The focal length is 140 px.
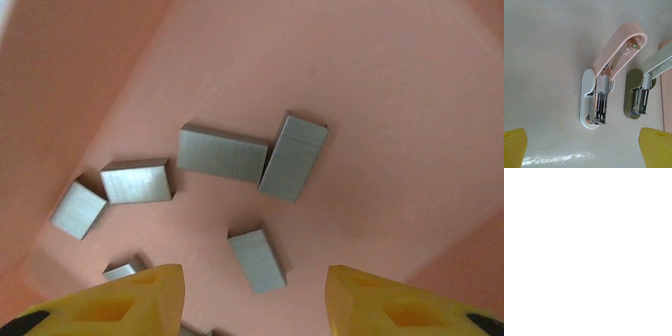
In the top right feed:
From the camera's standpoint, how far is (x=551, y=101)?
0.456ft

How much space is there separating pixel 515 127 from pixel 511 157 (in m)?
0.054

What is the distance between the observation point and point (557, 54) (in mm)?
142

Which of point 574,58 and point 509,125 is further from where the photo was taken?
point 574,58

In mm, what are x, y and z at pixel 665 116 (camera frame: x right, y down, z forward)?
(122, 52, 224)

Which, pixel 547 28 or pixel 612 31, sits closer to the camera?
pixel 547 28

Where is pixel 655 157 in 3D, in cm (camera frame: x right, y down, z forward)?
(3.7, 4.0, 7.6)

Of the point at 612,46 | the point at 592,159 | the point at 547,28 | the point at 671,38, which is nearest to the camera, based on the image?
the point at 612,46

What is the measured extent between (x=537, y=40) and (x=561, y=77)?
43 millimetres

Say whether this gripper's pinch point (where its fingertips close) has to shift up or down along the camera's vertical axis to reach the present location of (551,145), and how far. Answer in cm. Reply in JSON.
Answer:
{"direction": "down", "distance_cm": 2.8}

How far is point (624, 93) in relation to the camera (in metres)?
0.188

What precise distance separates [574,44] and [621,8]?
8.9 centimetres

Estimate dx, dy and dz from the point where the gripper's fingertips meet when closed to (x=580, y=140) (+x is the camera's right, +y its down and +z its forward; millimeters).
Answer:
(-5, 29, 62)

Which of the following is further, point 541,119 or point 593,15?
point 593,15

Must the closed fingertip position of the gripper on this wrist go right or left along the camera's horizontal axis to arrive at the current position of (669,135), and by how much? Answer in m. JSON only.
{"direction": "right", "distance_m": 0.050}

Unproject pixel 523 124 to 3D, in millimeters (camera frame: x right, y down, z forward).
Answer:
(-60, 38, 126)

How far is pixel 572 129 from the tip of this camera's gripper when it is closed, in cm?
6.1

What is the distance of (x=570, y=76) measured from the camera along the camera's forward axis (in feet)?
0.488

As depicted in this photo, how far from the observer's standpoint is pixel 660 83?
0.739 feet

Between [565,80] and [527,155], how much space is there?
81 millimetres

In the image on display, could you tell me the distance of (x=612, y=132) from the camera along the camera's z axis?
0.582ft

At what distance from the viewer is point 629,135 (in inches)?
7.54

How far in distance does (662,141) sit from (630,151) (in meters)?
0.139

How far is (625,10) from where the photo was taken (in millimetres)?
188

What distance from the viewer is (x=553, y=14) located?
0.139 m

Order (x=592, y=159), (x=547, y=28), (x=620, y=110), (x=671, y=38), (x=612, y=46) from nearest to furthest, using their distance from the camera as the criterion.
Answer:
(x=612, y=46), (x=547, y=28), (x=592, y=159), (x=620, y=110), (x=671, y=38)

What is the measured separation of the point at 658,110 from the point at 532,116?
0.189 meters
